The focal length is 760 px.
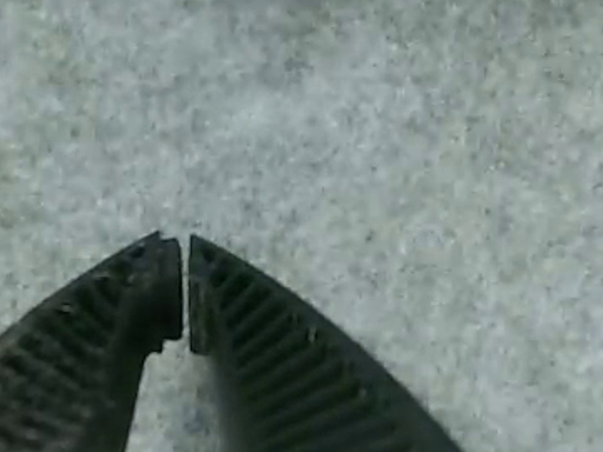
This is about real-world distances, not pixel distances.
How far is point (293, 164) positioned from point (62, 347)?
0.178 feet

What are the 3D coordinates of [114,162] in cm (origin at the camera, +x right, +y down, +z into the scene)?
(-3.3, -1.1, 13.0)

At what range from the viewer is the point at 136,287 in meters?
0.113

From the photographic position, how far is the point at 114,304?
0.362 ft

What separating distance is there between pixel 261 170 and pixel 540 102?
54mm

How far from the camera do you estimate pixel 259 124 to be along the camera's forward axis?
0.135 meters

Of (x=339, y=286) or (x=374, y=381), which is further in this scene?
(x=339, y=286)

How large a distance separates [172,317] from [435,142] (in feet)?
0.190

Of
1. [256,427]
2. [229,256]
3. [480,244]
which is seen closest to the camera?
[256,427]

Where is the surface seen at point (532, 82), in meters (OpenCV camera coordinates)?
(0.043, -0.027, 0.145)

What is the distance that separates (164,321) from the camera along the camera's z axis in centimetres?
11.9

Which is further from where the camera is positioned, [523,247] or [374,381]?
[523,247]

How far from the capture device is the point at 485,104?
0.143 m

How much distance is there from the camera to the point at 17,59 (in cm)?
12.7

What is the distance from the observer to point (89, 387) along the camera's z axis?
9.6 cm

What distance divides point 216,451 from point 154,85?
0.065 metres

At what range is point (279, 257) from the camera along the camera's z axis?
13.7 centimetres

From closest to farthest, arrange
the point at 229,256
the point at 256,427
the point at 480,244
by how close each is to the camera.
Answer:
the point at 256,427 → the point at 229,256 → the point at 480,244

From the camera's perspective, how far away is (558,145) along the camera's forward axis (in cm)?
14.6

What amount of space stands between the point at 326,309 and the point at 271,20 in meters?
0.053

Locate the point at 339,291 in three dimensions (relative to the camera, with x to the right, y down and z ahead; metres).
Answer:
(0.007, 0.012, 0.139)

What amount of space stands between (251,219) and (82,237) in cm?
3.0

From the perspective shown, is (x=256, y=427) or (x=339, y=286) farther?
(x=339, y=286)
